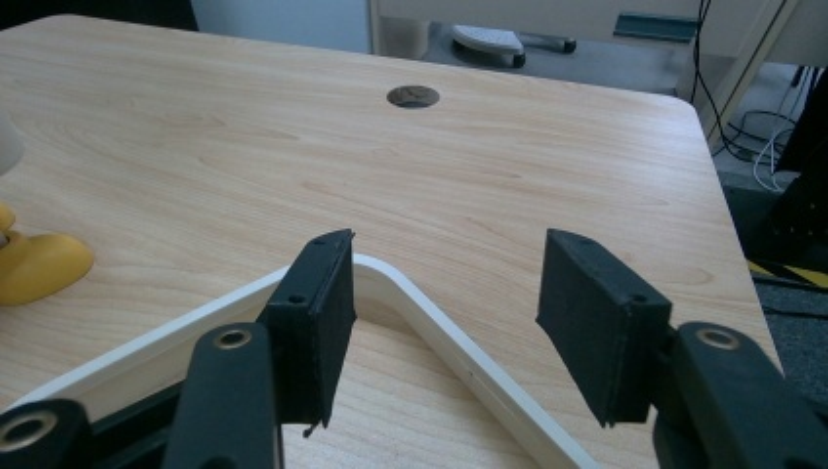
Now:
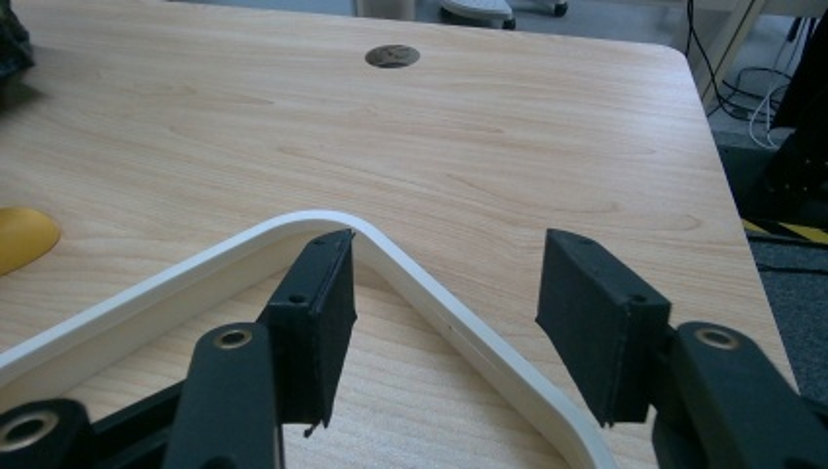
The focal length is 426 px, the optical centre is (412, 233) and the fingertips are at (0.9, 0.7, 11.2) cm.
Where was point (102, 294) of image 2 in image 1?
[133, 323]
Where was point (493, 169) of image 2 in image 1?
[510, 214]
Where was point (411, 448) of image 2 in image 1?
out of view
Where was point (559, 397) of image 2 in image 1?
[575, 448]
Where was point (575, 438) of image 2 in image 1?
out of view
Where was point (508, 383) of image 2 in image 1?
[527, 433]
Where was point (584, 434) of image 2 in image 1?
out of view
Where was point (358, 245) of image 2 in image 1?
[377, 281]
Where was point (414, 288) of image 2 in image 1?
[433, 329]
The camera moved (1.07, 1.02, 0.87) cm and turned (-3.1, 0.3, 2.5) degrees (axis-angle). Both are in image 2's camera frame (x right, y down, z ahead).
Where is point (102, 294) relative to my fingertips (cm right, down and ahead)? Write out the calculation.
In image 1: (133, 323)
Lens distortion: small
Without the rotation = (133, 323) rotated by (3.1, -0.3, -2.5) degrees = (136, 311)
Disparity in x = 136 - 102 = 34 px
Pixels from centre = 136 - 412 = -276 px
Depth = (focal length * move right - pixels from centre * move ahead) / disparity = (426 * 1.07 - (-276) * 0.87) / 34 = (455.82 - (-240.12)) / 34 = 695.94 / 34 = 20.5 cm
Right of the camera ≈ -15.1 cm
Down from the camera ≈ 2.9 cm
Offset = (right, down, depth) - fingertips = (-15.1, 2.9, 20.5) - (0.9, 0.7, 11.2) = (-16.0, 2.2, 9.3) cm
Would the fingertips close on that exact spot? no
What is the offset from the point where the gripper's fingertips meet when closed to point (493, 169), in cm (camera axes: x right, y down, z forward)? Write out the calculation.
In image 1: (510, 214)
Lens distortion: small
Without the rotation = (510, 214) rotated by (3.1, -0.3, -2.5) degrees = (507, 187)
Disparity in y = 187 - 169 = 18 px
Pixels from centre = 187 - 233 = -46 px
Depth = (focal length * move down - pixels from centre * move ahead) / disparity = (426 * 1.02 - (-46) * 0.87) / 18 = (434.52 - (-40.02)) / 18 = 474.54 / 18 = 26.4 cm
Right of the camera = (x - centre x) * depth / focal length = (493 - 412) * 26.4 / 426 = 5.0 cm
Down from the camera = (y - centre y) * depth / focal length = (169 - 233) * 26.4 / 426 = -4.0 cm
Offset = (right, down, depth) - fingertips = (5.0, -4.0, 26.4) - (0.9, 0.7, 11.2) = (4.1, -4.7, 15.2) cm
Would the fingertips close on that exact spot? no
